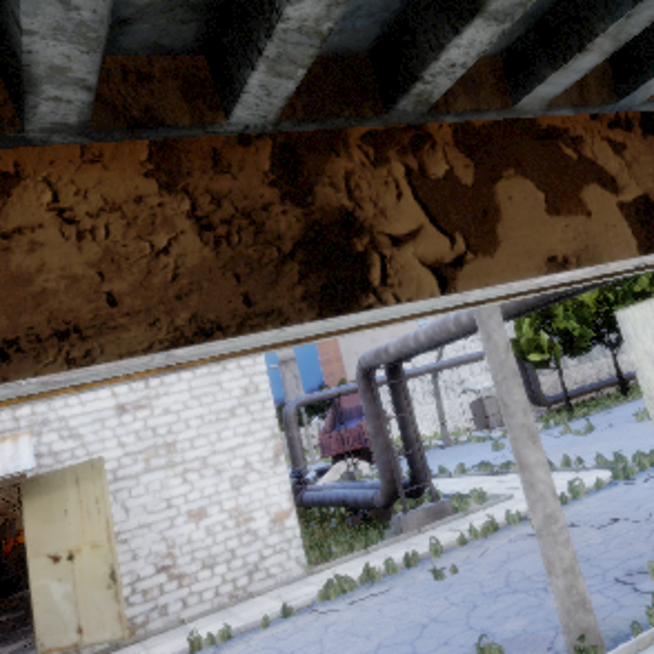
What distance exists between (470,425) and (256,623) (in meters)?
41.6

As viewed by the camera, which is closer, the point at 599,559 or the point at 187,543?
the point at 599,559

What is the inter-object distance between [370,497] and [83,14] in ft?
75.7

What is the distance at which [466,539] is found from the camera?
18.5 m

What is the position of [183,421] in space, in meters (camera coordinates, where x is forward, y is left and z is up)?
(20.63, 3.76, -2.34)

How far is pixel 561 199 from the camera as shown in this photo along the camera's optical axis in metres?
2.53

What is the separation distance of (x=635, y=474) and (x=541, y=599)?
9.40 metres

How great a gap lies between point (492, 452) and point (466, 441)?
1016 centimetres

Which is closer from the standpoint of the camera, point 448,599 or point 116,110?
point 116,110

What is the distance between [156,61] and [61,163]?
1.23 feet

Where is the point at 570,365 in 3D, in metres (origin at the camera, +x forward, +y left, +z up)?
(56.18, -19.43, -2.81)

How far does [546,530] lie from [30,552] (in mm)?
13440

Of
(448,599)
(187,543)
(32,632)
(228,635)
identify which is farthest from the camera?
(32,632)

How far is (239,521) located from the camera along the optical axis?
814 inches

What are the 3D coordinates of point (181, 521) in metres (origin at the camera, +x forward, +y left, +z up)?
(20.17, 3.62, -4.77)

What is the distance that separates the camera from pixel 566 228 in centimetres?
250

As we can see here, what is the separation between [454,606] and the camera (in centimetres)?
1391

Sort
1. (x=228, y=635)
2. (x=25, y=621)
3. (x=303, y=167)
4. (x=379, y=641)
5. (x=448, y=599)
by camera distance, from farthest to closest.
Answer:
(x=25, y=621) → (x=228, y=635) → (x=448, y=599) → (x=379, y=641) → (x=303, y=167)

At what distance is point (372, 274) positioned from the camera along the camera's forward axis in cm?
221

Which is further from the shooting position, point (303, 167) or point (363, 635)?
point (363, 635)

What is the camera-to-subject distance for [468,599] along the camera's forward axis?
14.1m

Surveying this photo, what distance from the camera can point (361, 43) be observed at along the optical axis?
2054mm

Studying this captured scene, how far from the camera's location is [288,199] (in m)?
2.16
